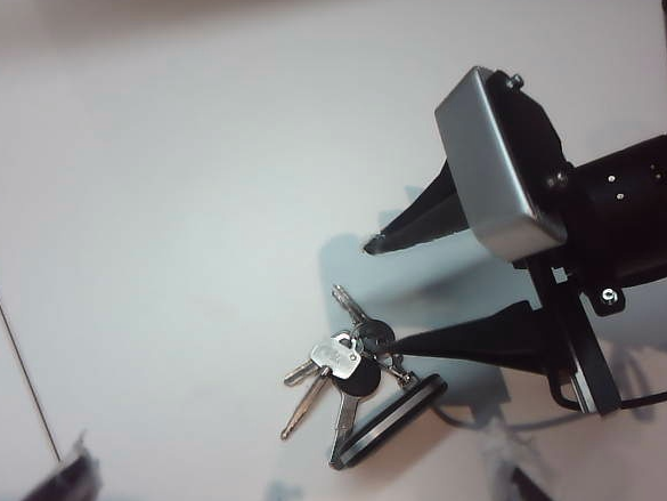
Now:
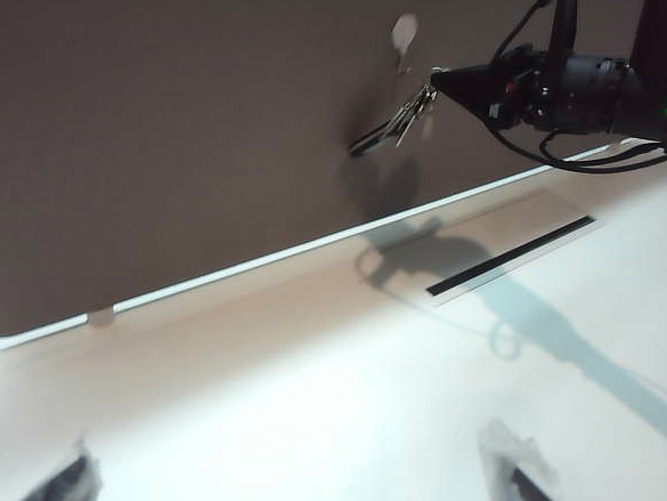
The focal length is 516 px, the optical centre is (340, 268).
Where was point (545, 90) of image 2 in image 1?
moved
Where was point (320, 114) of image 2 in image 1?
out of view
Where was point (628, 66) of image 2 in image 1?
moved
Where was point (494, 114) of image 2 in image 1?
moved
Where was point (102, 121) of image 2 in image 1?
out of view
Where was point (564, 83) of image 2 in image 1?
moved
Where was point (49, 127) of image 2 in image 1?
out of view
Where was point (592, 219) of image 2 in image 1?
out of view
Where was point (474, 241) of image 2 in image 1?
out of view
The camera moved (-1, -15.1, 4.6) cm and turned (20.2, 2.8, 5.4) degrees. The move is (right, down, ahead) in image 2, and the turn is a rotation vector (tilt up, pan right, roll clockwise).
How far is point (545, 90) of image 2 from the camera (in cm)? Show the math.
Same point in image 1: it moved, so can't triangulate
Estimated depth ≈ 40.0 cm
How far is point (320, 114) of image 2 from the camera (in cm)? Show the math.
Same point in image 1: out of view, so can't triangulate
Estimated depth ≈ 49.5 cm
